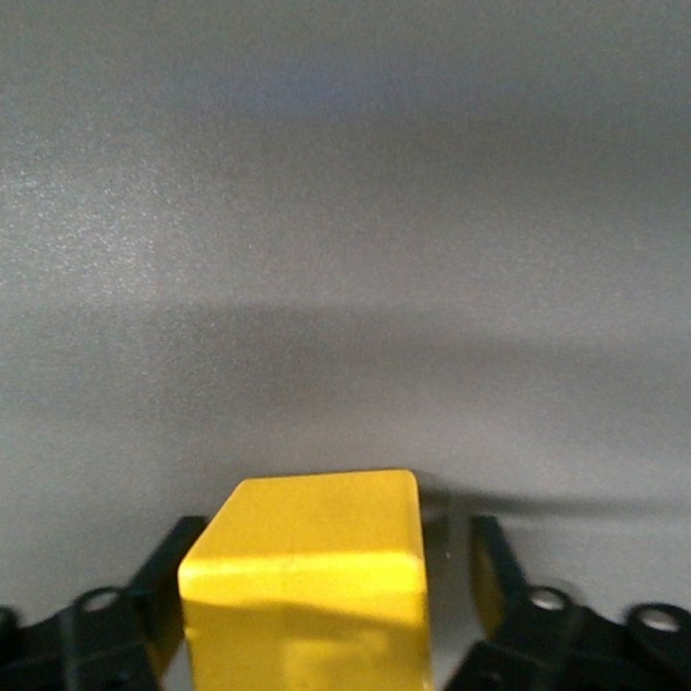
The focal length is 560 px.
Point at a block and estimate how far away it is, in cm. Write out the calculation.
Pixel: (310, 577)
Edge pixels: (179, 590), (427, 579)
Apparent size = √((427 - 179)² + (590 - 579)²) = 248 px
Actual size ≈ 4.7 cm
Distance = focal length · actual size / apparent size = 560 · 4.7 / 248 = 10.6 cm
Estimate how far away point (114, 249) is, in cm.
14.9
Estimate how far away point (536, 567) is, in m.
0.154
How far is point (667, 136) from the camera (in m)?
0.139
